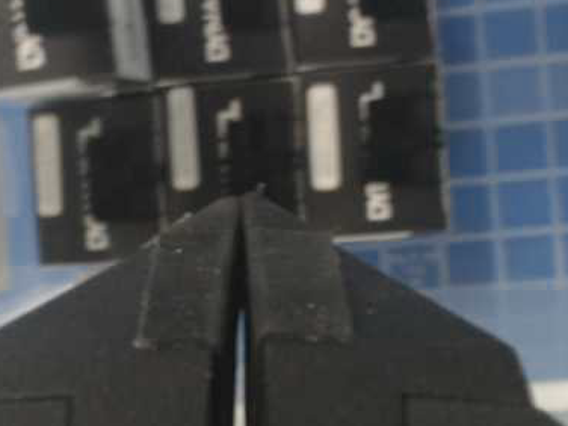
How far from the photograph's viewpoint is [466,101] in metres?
0.39

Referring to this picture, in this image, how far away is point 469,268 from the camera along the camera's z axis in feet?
1.28

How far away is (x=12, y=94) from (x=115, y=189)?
6.4cm

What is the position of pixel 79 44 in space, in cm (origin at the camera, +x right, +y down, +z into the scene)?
(-6.0, -4.9, 28.3)

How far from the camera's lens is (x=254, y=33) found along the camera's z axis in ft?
1.10

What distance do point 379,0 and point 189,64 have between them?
6.7cm

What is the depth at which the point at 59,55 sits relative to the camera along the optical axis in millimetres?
283

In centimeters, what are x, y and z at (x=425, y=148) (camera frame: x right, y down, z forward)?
(4.7, -2.2, 33.5)

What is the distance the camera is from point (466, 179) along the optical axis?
389mm

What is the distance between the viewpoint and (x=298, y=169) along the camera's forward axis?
33.8cm

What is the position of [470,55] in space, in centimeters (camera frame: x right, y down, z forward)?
(7.2, -6.1, 38.5)

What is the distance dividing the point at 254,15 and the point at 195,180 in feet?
0.20

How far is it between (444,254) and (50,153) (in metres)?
0.16

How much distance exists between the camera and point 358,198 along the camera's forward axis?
338 millimetres

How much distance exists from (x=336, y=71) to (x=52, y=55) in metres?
0.10

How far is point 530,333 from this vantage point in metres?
0.36

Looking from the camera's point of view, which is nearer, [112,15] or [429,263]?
[112,15]

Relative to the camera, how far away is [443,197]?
1.106ft
